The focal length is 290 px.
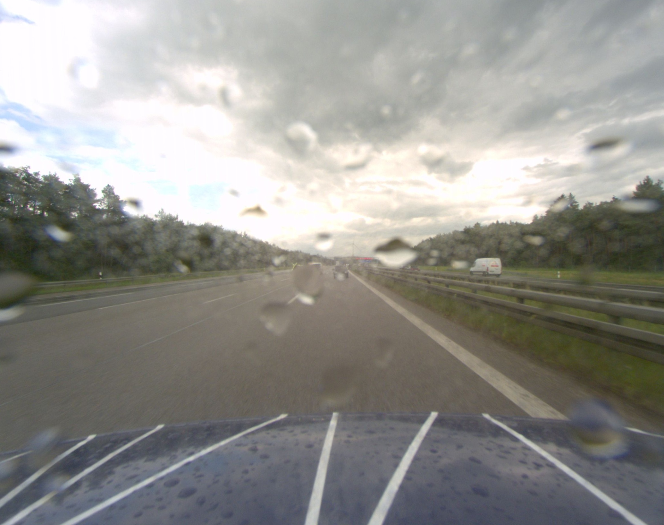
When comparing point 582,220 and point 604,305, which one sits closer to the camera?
point 604,305

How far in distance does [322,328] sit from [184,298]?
1143cm

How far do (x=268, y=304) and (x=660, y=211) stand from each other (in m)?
64.8

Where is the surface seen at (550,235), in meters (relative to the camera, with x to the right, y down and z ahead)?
(45.68, -5.51, 60.43)

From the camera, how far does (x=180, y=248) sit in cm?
6374

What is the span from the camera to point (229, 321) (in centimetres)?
891

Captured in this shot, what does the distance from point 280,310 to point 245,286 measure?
1312 centimetres

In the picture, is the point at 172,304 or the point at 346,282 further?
the point at 346,282

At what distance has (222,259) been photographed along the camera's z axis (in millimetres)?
77950

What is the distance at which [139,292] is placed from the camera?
20288 millimetres

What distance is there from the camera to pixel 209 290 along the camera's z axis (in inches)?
806

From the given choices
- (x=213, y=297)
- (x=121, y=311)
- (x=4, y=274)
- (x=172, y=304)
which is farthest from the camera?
(x=4, y=274)

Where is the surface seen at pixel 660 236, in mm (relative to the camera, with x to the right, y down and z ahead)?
(50126, -3841, 43963)

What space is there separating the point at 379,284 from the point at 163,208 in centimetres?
6439

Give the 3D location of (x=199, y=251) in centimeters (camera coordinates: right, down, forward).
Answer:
(-3325, -258, 7384)

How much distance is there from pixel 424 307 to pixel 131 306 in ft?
41.4

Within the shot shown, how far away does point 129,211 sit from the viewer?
4808 centimetres

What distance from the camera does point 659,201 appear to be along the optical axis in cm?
4261

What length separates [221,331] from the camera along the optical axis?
7.50m

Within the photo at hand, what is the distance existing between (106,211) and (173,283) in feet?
69.2

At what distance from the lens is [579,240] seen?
66.2 meters

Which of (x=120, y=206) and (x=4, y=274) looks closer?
(x=4, y=274)

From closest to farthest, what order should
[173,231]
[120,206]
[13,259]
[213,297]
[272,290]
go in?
[213,297] → [272,290] → [13,259] → [120,206] → [173,231]
